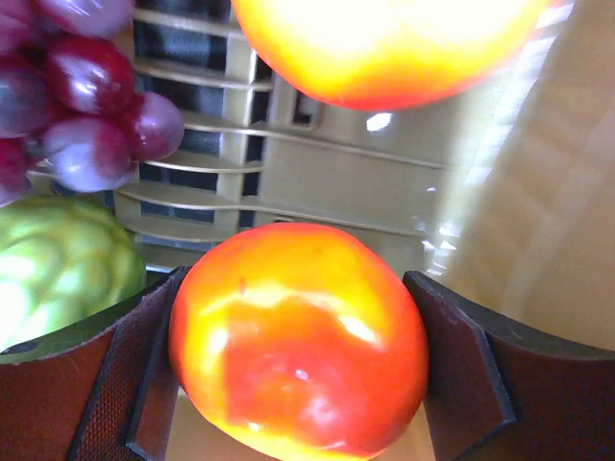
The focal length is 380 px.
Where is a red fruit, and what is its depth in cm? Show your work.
Pixel: (90, 76)
Edges: (87, 112), (94, 39)
Span in the image = √((94 − 87)² + (112 − 39)²) = 73 px
Real span ≈ 1.9 cm
Distance = focal length × real span ÷ span in the image = 380 × 1.9 ÷ 73 = 9.9 cm
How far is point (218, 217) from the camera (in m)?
0.160
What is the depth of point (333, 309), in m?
0.091
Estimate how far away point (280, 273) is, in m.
0.094
